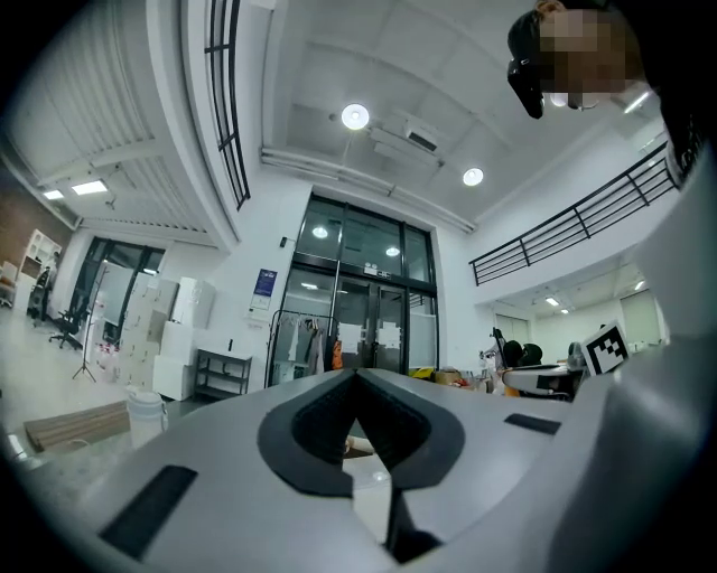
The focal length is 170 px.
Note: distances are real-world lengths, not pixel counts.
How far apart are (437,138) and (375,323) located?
14.756ft

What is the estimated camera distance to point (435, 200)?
180.42 inches

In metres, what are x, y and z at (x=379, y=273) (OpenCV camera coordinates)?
(0.541, -0.282, 3.586)

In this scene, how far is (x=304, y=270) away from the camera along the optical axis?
3.188 meters

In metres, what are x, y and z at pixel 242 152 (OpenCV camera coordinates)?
(-1.963, -2.374, 2.197)

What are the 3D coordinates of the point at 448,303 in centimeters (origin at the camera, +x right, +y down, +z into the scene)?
(226.0, 40.9, 372.5)

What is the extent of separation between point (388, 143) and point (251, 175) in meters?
3.002

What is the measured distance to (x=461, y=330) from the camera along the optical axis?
3.632 metres

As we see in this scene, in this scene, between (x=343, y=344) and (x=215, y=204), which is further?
(x=343, y=344)

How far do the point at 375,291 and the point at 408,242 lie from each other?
1922 millimetres

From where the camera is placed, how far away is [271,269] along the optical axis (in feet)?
8.755

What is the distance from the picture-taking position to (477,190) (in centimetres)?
391.2

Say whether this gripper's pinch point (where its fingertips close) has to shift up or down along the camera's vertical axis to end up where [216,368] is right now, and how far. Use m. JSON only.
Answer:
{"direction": "down", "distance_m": 1.142}

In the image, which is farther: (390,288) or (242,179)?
(390,288)

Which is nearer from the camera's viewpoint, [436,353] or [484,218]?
[436,353]

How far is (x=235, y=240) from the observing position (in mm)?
2513

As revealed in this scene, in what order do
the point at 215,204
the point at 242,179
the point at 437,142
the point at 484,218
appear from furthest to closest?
the point at 484,218
the point at 437,142
the point at 242,179
the point at 215,204

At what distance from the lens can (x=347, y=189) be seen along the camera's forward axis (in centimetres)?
379.3

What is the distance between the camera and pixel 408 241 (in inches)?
175.67

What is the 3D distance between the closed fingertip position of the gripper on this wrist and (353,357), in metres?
3.119

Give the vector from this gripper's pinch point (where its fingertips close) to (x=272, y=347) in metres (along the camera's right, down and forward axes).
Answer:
(-1.314, 0.929, 2.388)

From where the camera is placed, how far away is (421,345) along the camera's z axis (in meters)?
3.530

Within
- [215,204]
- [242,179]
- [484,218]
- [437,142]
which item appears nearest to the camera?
[215,204]

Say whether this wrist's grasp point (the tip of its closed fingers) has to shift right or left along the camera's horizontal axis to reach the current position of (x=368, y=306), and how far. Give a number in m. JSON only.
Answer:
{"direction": "right", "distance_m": 0.274}

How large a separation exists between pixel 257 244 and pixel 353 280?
1.937 meters

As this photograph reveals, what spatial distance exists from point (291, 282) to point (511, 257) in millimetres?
5021

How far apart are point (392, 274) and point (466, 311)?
2.236 m
